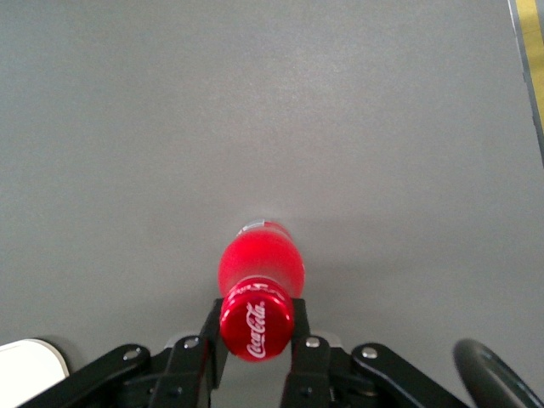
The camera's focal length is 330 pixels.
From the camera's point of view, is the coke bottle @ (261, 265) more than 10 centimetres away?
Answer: Yes
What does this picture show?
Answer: A black robotic gripper holds a red-capped Coca-Cola bottle over a plain grey surface, with a white object at the lower left and a yellow strip at the upper right.
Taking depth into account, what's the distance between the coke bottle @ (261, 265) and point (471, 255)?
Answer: It comes to 23.0 centimetres.
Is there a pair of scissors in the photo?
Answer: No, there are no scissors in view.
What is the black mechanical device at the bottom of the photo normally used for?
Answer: Gripping and holding objects
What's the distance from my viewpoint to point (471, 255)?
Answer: Looks like 29.6 centimetres.
